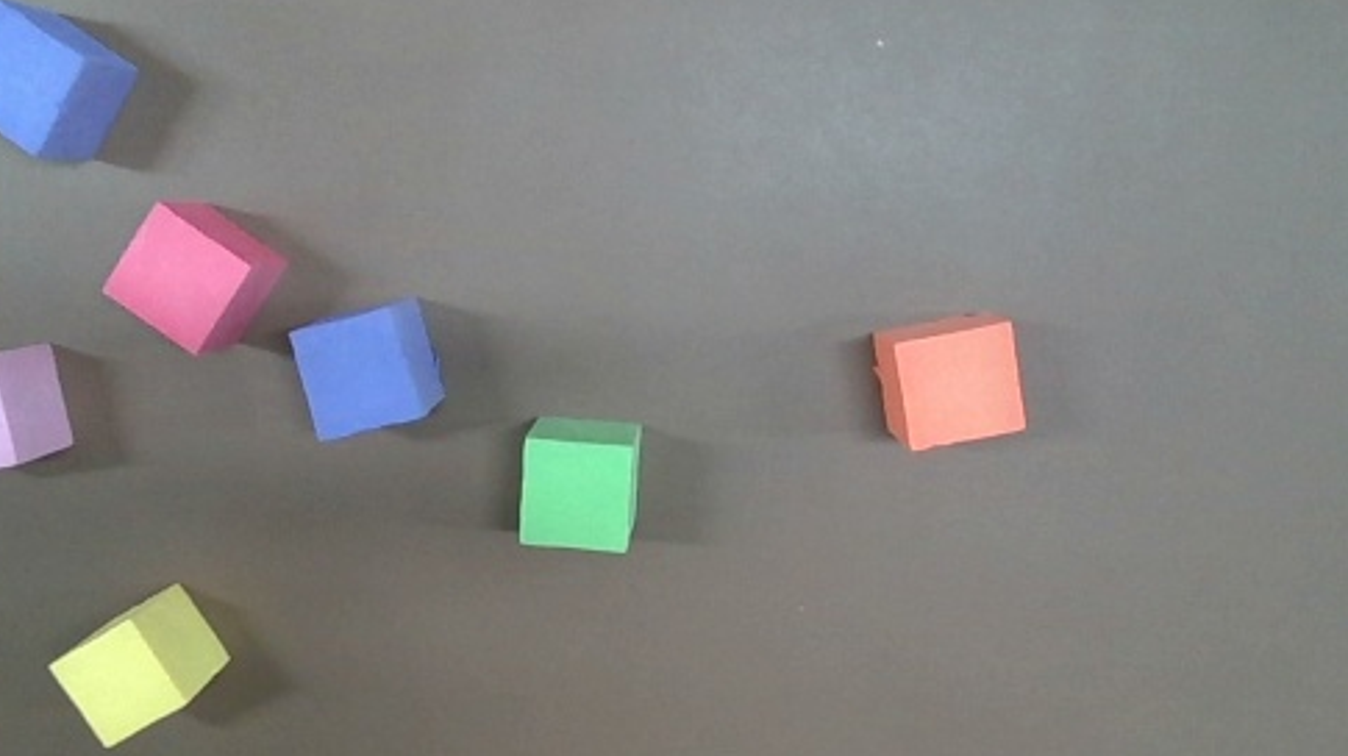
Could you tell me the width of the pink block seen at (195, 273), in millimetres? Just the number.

74

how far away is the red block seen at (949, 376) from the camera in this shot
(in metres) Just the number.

0.555

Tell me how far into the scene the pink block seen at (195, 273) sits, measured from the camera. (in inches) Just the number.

22.3

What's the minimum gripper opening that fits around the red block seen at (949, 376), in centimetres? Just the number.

7.0

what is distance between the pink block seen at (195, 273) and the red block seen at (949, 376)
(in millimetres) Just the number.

398

